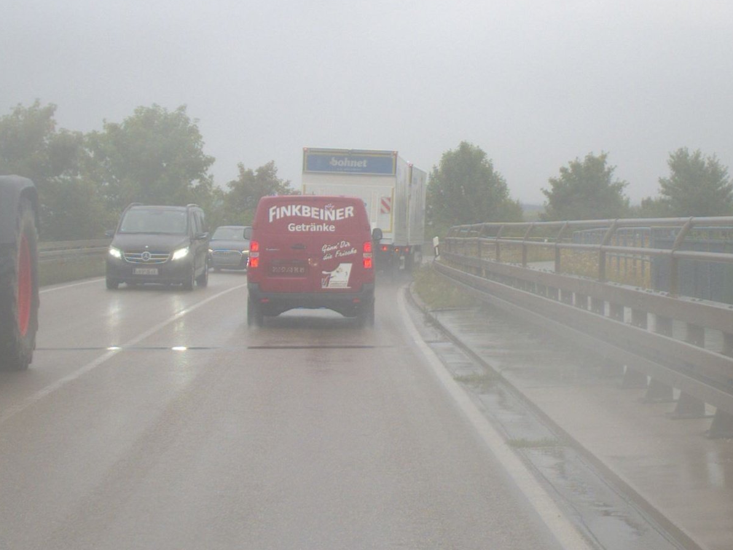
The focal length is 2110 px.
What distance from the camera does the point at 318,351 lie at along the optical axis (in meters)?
29.3

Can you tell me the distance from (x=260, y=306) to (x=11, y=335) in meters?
10.0

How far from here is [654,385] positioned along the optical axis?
17.3 m

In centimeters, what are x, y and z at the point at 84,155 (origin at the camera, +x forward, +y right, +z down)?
(6818, -915, -385)

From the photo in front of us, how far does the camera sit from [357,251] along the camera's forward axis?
29362 millimetres

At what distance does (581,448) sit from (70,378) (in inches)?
261

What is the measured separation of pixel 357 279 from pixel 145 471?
56.7 ft

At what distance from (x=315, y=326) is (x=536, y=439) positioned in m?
15.6

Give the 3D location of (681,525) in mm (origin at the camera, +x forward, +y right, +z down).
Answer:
(9837, 1464, 1157)

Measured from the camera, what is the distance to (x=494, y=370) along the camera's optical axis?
19.6 metres

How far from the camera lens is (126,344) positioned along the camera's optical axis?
24.2 meters

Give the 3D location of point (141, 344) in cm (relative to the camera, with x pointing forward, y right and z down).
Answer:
(2425, -260, 79)

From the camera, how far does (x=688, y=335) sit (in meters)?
15.9

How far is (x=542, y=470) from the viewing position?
484 inches

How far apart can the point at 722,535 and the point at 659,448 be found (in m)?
3.37

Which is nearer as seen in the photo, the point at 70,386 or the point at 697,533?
the point at 697,533

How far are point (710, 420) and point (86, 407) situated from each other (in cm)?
488

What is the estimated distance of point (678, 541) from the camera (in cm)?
962

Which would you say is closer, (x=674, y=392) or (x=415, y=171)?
(x=674, y=392)

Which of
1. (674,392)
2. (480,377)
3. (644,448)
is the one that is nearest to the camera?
(644,448)

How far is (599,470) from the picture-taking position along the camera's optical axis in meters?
12.7

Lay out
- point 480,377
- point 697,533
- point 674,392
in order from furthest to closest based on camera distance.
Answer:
point 480,377
point 674,392
point 697,533

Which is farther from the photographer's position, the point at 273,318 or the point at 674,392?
the point at 273,318
